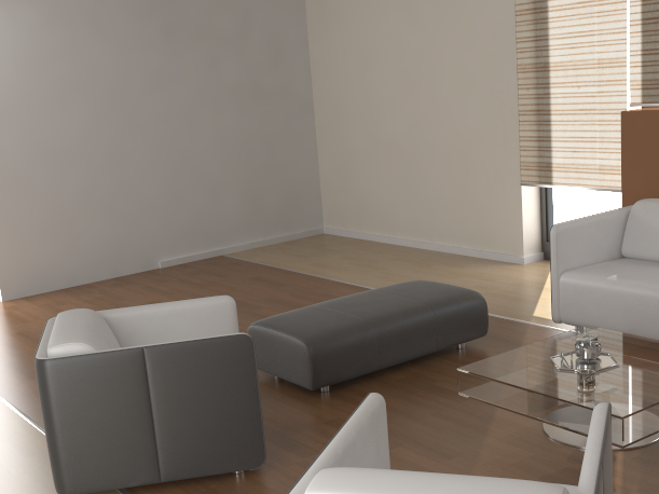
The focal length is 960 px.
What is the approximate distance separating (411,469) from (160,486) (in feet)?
3.58

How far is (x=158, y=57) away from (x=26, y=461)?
4.93 m

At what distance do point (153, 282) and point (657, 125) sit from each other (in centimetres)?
422

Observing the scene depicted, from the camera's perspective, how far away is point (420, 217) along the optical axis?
866cm

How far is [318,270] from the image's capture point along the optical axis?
26.7ft

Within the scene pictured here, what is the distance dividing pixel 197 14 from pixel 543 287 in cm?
407

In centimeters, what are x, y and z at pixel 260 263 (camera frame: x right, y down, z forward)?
(-62, 15, 862)

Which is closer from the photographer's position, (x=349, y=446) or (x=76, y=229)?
(x=349, y=446)

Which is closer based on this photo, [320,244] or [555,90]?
[555,90]

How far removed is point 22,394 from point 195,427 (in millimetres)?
1945

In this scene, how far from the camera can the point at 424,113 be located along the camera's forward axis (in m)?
8.38

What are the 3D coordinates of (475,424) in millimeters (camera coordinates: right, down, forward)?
(686, 839, 4528)

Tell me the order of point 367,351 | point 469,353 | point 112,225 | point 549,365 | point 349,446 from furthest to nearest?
1. point 112,225
2. point 469,353
3. point 367,351
4. point 549,365
5. point 349,446

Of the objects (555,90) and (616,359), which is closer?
(616,359)

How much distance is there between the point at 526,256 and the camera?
775cm

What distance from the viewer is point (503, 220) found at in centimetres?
785

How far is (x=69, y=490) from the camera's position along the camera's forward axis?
3926 mm

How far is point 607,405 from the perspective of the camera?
9.47 feet

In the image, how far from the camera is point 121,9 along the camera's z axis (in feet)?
27.4

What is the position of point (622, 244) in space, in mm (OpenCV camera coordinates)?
(1814, -12, 6067)

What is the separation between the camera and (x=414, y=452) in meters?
4.26

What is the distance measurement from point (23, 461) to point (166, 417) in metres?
1.00

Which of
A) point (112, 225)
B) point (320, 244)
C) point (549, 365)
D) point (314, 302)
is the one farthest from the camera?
point (320, 244)
